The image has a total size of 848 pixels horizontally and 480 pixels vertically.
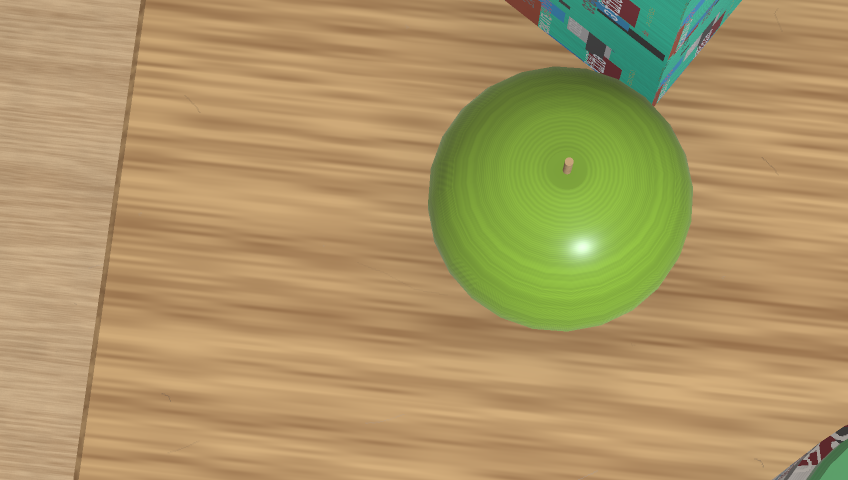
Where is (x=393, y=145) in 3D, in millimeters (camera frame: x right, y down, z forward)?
(-10, -30, 776)

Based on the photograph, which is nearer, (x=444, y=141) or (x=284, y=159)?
(x=444, y=141)

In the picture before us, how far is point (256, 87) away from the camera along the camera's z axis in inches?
30.72

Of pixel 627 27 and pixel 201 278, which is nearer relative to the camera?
pixel 627 27

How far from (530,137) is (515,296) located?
4.7 centimetres

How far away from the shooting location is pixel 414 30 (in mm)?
784

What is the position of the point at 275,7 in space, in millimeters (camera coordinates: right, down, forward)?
(-48, -75, 786)

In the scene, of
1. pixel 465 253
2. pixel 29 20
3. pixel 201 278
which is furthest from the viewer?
pixel 29 20

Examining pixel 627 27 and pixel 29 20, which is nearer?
pixel 627 27

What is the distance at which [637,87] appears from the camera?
763 mm

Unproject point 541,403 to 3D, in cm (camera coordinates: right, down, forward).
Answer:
(3.7, 5.1, 75.9)

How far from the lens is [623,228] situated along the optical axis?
70.1 cm

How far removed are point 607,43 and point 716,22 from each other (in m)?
0.041

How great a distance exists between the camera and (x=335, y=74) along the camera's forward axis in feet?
2.563

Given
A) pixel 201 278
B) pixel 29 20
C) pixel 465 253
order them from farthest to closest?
pixel 29 20 > pixel 201 278 > pixel 465 253

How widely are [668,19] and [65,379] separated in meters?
0.933

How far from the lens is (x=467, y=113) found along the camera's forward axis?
2.371 ft

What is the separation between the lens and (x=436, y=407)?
2.490ft

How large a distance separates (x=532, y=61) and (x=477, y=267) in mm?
98

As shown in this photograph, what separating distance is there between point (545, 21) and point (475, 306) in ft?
0.308

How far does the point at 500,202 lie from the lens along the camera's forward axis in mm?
701

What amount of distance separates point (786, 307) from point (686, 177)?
0.231 ft

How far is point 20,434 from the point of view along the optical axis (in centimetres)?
155.0
